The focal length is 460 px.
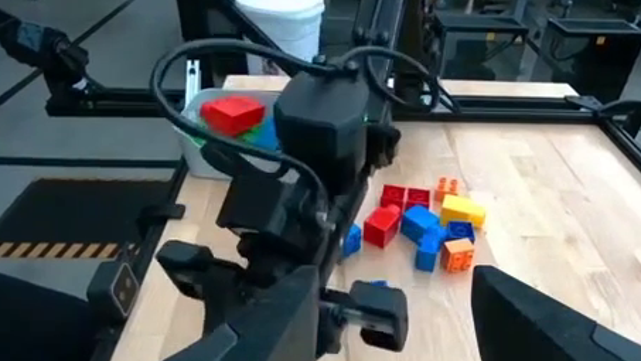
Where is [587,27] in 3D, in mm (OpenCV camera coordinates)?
(1390, -794, 2320)

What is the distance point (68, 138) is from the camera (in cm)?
246.4

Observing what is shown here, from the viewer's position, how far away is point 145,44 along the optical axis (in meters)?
3.421

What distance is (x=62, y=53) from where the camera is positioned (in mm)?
792

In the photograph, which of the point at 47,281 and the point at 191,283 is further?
the point at 47,281

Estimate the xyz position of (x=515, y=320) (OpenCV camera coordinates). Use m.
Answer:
(0.035, 0.025, 0.079)

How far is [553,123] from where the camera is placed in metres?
0.826

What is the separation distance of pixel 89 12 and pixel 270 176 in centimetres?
409.0

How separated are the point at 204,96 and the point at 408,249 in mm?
391

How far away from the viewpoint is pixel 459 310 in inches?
19.23

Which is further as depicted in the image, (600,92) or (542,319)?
(600,92)

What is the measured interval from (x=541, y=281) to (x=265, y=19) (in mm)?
2060

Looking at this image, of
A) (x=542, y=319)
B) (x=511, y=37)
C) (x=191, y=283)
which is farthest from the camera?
(x=511, y=37)

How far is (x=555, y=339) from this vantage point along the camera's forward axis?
0.218 feet

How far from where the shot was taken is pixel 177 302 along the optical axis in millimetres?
504

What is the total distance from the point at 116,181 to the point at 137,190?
128 mm

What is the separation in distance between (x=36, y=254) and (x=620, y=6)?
439.7 centimetres

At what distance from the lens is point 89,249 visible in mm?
1746

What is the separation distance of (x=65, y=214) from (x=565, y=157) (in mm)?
1870

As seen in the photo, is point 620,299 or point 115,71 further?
point 115,71

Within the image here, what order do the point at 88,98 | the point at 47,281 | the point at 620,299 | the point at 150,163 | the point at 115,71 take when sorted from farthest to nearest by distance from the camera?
the point at 115,71
the point at 150,163
the point at 47,281
the point at 88,98
the point at 620,299

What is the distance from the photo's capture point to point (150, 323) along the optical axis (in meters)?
0.482

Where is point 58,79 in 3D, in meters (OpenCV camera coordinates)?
(-0.448, -0.171, 0.824)
